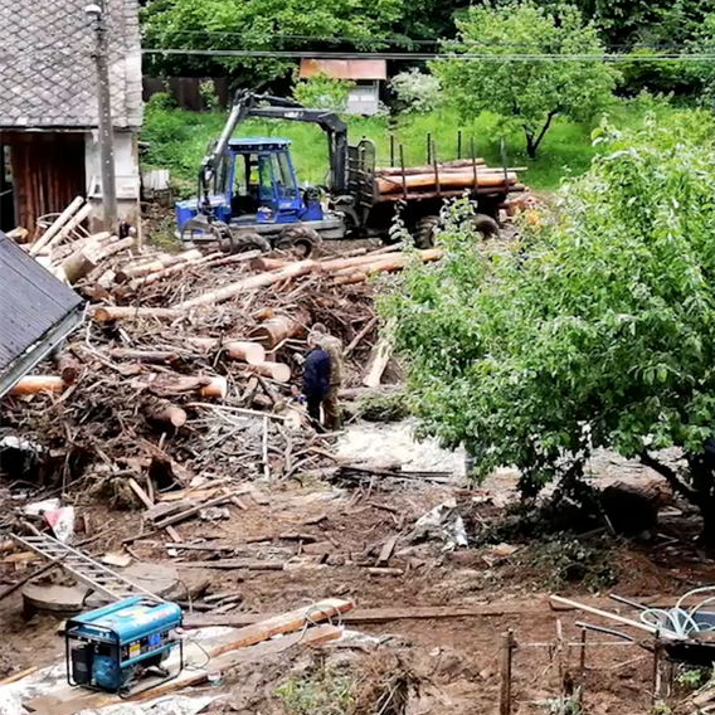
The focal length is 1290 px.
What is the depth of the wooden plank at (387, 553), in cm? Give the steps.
Edges: (394, 535), (380, 566)
Physical size ≈ 34.6 cm
Apparent size = √((394 − 380)² + (566 − 535)²) = 34 px
Distance = focal length × physical size ÷ apparent size = 1290 × 34.6 ÷ 34 = 1312.8 cm
